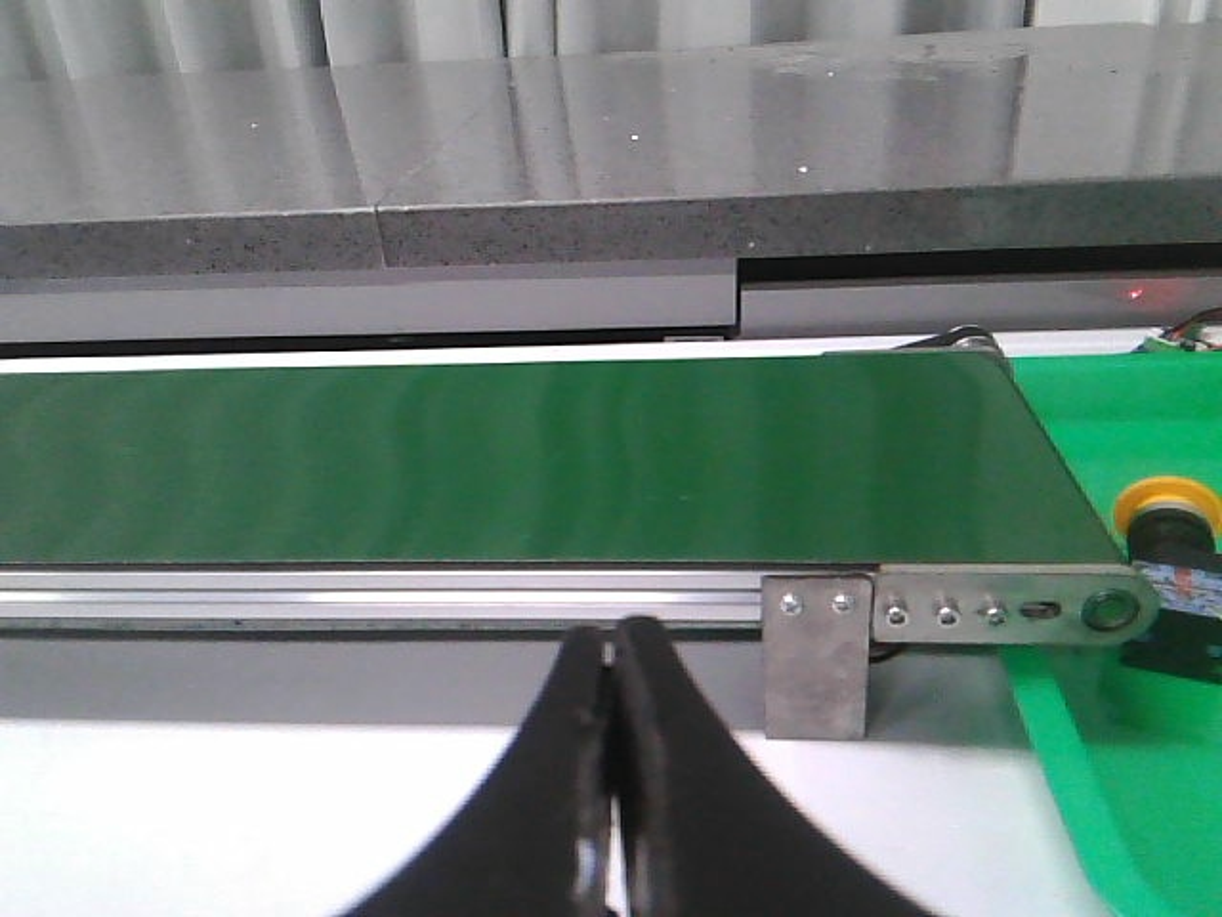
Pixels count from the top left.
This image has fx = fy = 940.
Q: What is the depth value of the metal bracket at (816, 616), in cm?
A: About 30.0 centimeters
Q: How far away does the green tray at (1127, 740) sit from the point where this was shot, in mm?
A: About 314 millimeters
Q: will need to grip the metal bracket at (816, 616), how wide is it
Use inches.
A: About 1.3 inches
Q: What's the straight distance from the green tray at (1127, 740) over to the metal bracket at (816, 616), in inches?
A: About 4.5 inches
